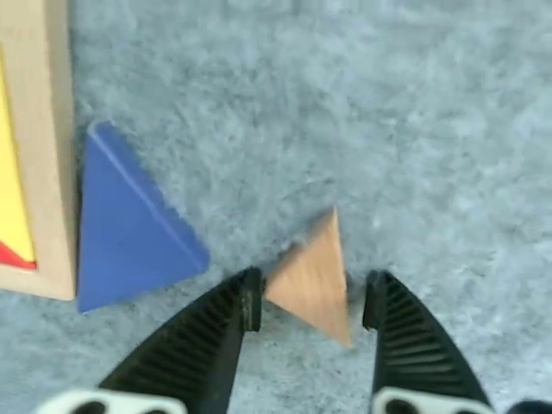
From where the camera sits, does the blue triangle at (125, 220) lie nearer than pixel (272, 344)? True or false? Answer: true
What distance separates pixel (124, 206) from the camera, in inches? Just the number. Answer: 3.9
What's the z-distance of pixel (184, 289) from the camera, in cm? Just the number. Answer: 12.6
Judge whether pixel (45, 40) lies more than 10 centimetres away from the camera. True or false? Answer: false
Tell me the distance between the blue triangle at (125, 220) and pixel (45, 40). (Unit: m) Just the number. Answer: 0.045
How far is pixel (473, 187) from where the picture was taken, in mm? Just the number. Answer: 100
